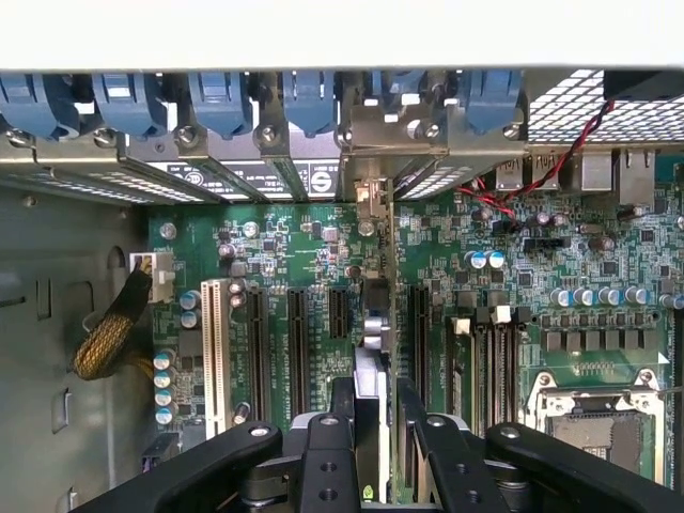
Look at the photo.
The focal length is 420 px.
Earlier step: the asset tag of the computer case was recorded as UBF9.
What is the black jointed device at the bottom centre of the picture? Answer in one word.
Gripper
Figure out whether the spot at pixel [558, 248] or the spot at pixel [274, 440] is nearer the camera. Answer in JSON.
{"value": "spot at pixel [274, 440]"}
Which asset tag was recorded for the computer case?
UBF9
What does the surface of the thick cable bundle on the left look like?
Braided mesh, black and gold
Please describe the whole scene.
The inside of an open metal computer case is seen from above, with a green circuit board covered in slots, capacitors and chips. A row of blue clips runs along the top, and a cable bundle plugs into the board on the left. A black gripper reaches in from the bottom around a card standing upright near the middle.
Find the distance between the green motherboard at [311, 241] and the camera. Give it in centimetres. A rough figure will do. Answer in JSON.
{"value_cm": 22}
